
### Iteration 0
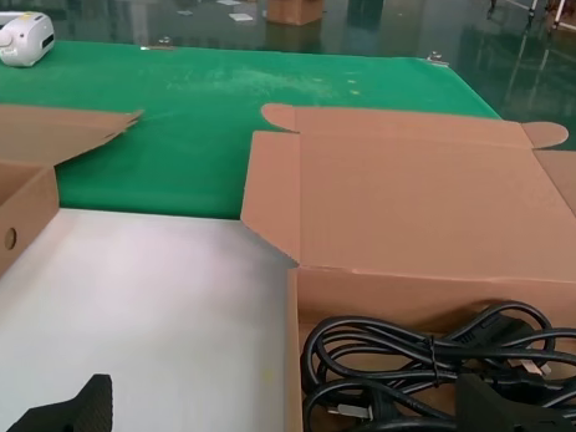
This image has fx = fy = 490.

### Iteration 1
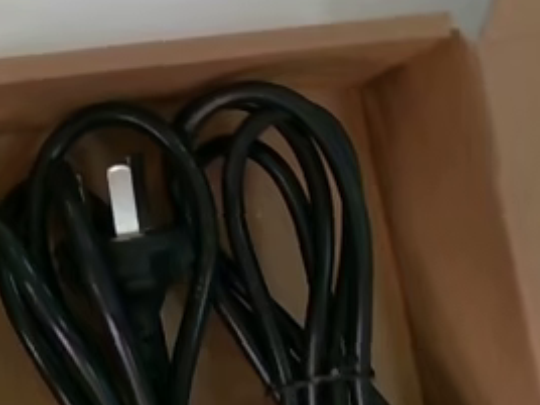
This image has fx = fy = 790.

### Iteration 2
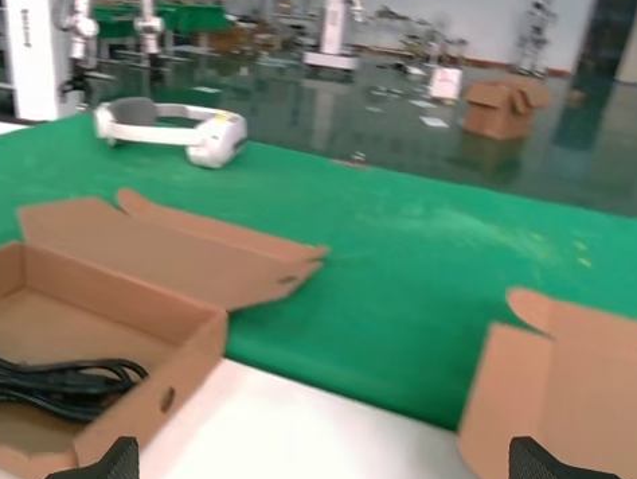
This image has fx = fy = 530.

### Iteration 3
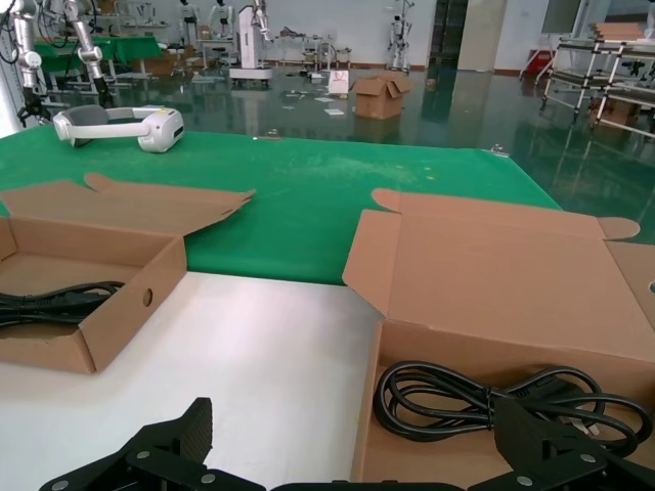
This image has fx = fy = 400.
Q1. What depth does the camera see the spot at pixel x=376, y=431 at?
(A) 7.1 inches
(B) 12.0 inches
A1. (B)

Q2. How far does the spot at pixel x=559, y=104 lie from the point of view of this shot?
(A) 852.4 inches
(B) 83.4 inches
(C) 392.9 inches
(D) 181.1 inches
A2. (D)

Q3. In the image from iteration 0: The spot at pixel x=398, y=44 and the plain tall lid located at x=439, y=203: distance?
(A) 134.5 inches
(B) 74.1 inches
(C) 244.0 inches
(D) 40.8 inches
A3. (A)

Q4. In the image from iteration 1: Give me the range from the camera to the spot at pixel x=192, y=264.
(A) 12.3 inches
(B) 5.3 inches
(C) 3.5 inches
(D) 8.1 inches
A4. (D)

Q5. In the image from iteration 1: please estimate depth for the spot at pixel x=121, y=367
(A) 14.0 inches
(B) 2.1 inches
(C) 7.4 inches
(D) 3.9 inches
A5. (C)

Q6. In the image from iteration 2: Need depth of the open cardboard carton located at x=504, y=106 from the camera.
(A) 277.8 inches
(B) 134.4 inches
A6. (B)

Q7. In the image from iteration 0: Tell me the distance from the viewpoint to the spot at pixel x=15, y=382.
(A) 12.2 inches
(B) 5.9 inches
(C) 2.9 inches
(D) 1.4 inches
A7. (A)

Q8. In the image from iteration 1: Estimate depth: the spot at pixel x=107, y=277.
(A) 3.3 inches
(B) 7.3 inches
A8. (B)

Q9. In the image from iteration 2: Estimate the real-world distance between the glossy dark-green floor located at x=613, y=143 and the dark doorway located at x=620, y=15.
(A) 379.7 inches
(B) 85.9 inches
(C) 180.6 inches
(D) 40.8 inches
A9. (B)

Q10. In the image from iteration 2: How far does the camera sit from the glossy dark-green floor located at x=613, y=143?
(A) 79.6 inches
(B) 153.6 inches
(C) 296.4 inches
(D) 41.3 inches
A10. (B)

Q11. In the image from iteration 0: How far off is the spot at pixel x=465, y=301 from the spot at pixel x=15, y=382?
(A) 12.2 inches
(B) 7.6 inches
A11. (A)

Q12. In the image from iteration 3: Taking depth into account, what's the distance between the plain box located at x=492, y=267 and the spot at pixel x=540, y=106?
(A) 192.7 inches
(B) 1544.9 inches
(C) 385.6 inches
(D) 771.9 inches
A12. (A)

